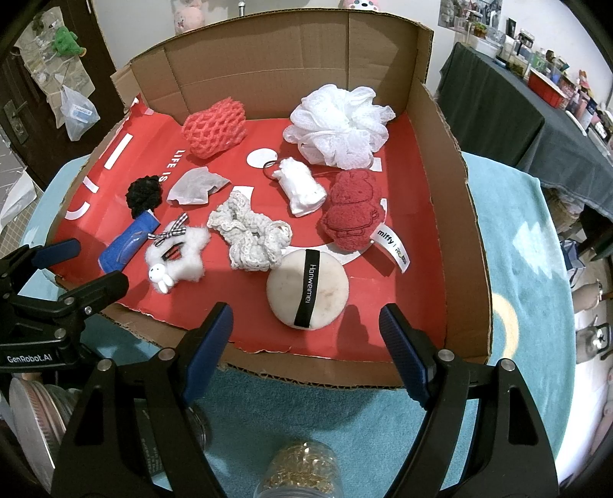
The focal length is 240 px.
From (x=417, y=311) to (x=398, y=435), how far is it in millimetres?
87

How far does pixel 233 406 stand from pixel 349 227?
0.143 metres

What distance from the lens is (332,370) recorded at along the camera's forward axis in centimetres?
11.0

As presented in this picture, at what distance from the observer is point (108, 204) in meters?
0.196

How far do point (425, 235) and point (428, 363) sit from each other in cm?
10.9

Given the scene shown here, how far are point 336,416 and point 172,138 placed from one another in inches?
13.93

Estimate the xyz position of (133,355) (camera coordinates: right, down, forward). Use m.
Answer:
(-0.141, 0.091, 0.141)

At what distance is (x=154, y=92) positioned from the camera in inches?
8.70

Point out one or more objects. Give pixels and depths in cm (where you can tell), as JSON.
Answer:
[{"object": "hair tie", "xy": [302, 187]}, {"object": "open cardboard tray", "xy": [452, 215], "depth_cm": 12.0}, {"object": "black band", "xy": [308, 292]}]

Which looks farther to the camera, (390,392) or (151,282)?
(151,282)

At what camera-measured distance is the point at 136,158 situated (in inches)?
8.82

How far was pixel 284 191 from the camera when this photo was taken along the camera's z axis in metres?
0.189

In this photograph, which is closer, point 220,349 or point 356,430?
point 220,349

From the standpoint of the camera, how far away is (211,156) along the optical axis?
0.234m

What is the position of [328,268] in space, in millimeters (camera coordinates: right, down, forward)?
(15, 16, 150)

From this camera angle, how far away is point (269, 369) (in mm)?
104

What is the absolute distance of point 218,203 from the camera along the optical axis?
0.198 meters

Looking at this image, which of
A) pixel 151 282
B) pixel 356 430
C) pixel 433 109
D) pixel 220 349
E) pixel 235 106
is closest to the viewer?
pixel 220 349
